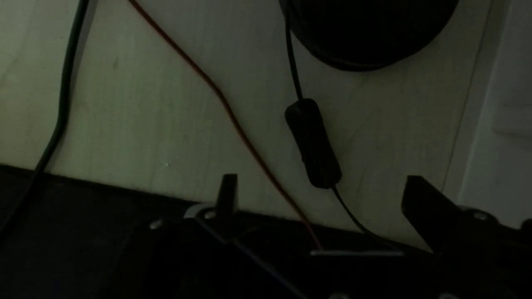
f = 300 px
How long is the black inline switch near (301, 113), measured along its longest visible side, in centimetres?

5.9 cm

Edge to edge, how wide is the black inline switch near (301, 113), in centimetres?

2.0 cm

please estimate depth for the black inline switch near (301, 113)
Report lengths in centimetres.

18.9 cm

